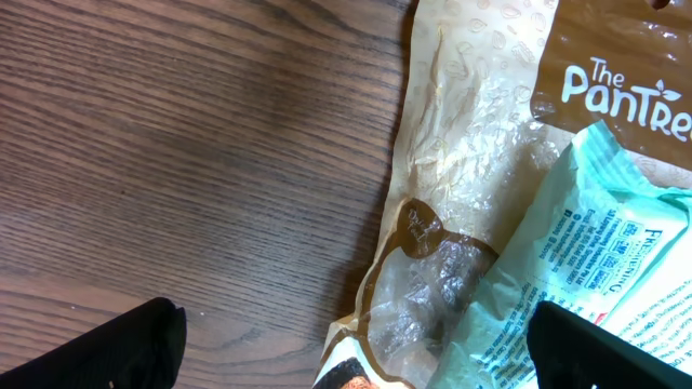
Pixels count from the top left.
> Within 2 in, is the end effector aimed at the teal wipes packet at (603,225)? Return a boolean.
false
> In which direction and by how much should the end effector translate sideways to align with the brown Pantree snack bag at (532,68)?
2.4 in right
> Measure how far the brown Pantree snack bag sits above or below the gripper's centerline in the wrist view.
2.3 in up
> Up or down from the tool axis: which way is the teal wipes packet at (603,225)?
up
